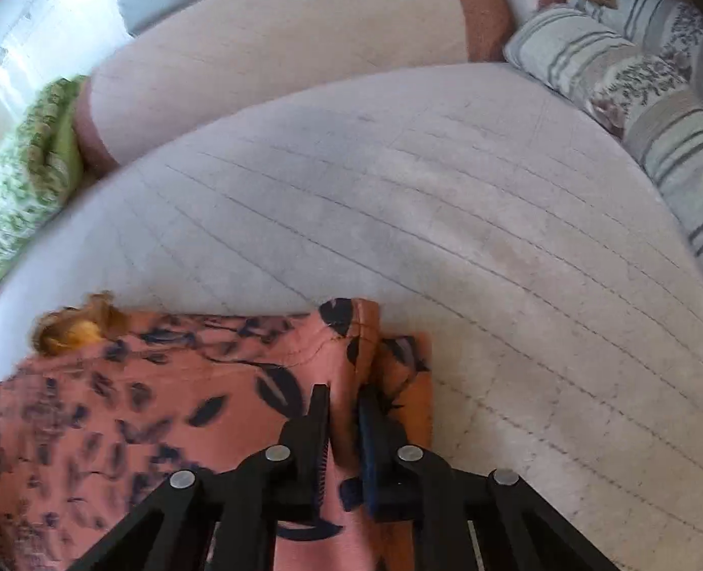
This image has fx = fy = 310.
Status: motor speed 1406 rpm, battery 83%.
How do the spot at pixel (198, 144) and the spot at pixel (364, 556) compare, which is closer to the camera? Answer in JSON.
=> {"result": "spot at pixel (364, 556)"}
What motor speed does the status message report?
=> The reported motor speed is 1406 rpm.
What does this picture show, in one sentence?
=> It shows a dark gripper at a leaf-printed orange cloth on a light quilted surface, with patterned soft furnishings around the edges.
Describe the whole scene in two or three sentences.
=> A black two-fingered gripper is at a piece of salmon-orange fabric with a dark leaf print, which lies on a pale quilted surface. Behind it are rounded cushion-like shapes, with a green-and-white patterned fabric item at the left and a striped, floral-patterned one at the upper right.
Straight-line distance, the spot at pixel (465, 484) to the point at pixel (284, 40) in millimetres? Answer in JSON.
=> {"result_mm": 508}
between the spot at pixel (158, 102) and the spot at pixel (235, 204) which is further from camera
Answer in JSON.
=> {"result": "spot at pixel (158, 102)"}
